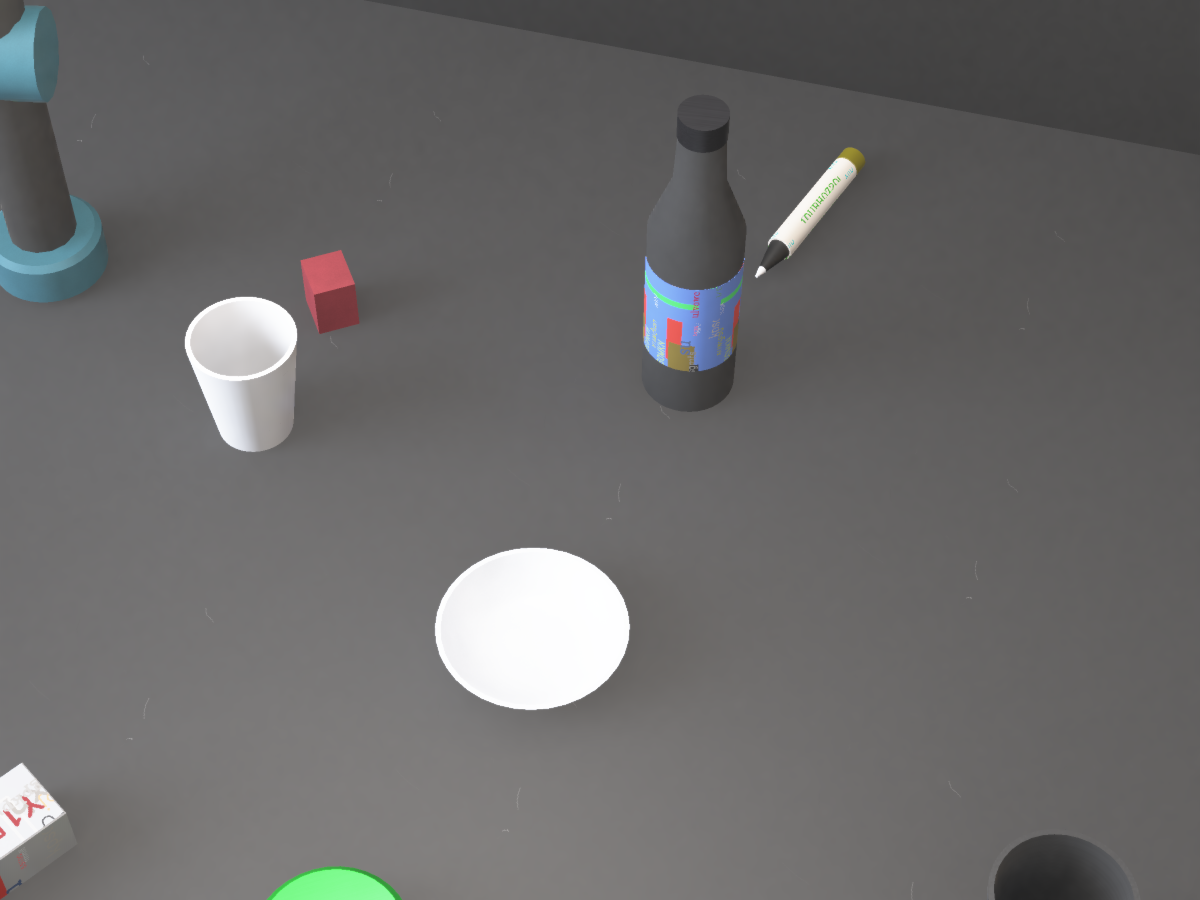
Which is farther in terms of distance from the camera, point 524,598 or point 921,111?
point 921,111

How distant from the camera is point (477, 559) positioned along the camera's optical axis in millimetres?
1340

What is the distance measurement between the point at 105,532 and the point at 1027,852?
0.591 meters

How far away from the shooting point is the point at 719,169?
1271mm

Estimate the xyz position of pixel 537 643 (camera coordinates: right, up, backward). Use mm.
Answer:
(-37, -114, -1297)

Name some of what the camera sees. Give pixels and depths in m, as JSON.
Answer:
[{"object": "cup", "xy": [246, 351], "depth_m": 1.389}, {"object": "bottle", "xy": [694, 268], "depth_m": 1.309}]

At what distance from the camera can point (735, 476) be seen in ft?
4.531

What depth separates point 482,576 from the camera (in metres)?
1.308

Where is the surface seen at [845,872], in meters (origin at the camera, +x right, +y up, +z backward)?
(0.135, -0.232, -1.210)

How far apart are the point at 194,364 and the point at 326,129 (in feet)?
1.008

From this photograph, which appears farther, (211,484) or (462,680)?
(211,484)

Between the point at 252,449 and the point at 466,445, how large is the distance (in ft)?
0.442

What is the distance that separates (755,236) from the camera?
1.511 m

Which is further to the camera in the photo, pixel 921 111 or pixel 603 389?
pixel 921 111

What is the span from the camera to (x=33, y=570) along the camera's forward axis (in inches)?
52.43

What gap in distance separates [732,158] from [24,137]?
490 millimetres

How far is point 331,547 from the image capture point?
1.344 m

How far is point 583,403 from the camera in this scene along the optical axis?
1417 mm
